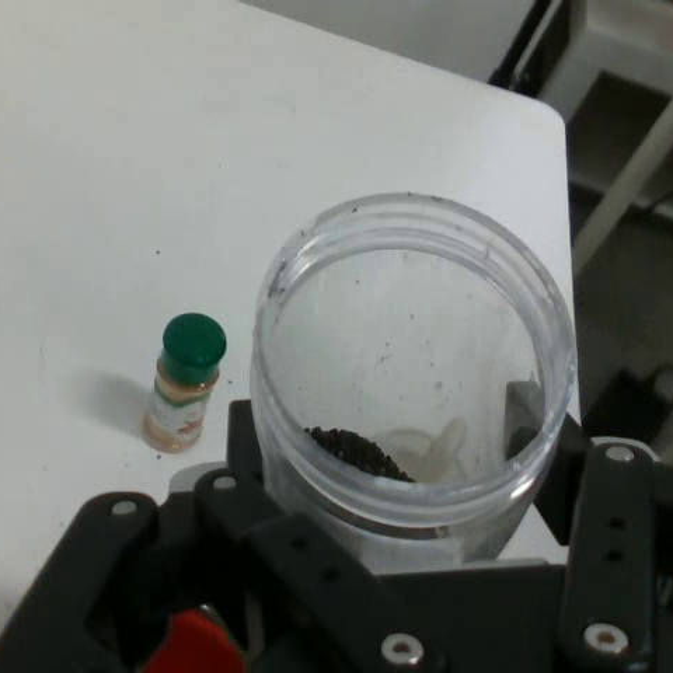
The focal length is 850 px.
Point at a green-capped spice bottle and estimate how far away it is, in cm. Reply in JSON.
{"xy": [192, 354], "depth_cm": 46.3}
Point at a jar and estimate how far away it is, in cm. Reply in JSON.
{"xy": [408, 316], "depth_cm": 18.6}
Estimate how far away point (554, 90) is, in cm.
127.7
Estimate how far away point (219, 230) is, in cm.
66.7
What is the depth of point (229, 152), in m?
0.725
